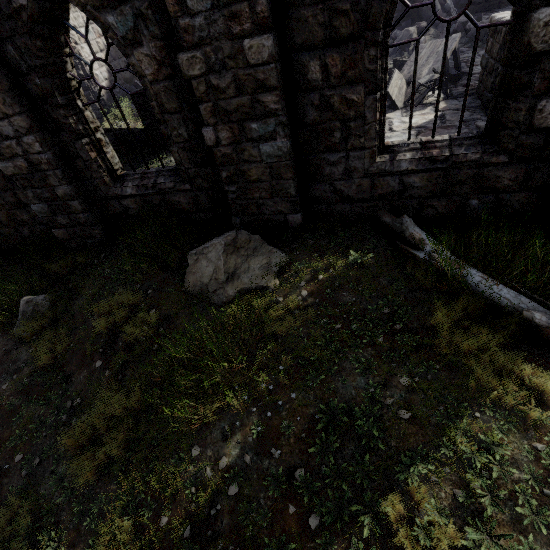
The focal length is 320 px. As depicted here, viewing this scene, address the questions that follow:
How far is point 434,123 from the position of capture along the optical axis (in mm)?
5163

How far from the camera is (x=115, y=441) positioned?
12.4 feet

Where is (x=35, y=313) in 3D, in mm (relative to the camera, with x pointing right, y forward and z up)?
(-5026, 6570, -821)

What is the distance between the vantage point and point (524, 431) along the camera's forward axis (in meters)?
3.13

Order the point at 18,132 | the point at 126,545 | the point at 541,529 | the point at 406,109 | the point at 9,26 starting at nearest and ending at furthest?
the point at 541,529, the point at 126,545, the point at 9,26, the point at 18,132, the point at 406,109

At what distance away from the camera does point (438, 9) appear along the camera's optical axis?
14389 millimetres

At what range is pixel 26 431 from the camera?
4801 mm

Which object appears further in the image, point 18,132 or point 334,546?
point 18,132

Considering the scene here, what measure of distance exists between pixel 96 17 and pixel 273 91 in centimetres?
279

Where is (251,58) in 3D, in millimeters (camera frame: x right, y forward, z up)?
(-315, 4359, 2855)

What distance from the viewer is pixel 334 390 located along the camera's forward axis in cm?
382

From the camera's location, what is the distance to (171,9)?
421 centimetres

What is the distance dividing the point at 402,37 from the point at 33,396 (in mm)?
17537

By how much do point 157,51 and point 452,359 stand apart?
19.2ft

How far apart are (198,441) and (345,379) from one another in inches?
76.0

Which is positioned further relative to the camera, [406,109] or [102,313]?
[406,109]

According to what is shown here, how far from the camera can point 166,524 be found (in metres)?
3.28

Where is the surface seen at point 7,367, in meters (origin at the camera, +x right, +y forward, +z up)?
(-5.10, 5.91, -1.77)

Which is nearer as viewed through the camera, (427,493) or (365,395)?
(427,493)

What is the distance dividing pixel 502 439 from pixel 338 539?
1854mm

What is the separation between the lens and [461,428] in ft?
10.4

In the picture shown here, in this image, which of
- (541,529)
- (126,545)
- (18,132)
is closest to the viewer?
(541,529)

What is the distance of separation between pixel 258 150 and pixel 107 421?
4587 mm
